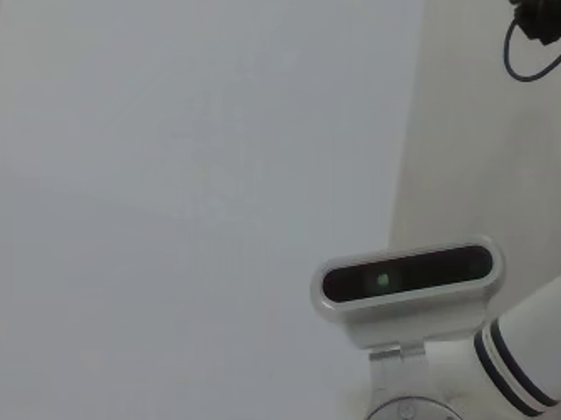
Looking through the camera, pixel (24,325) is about 920 millimetres away.
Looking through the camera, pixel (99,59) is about 916 millimetres away.
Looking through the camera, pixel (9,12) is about 917 millimetres away.
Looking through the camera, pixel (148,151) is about 917 millimetres away.
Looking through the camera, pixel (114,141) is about 917 millimetres away.
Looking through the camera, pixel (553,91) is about 1788 millimetres away.
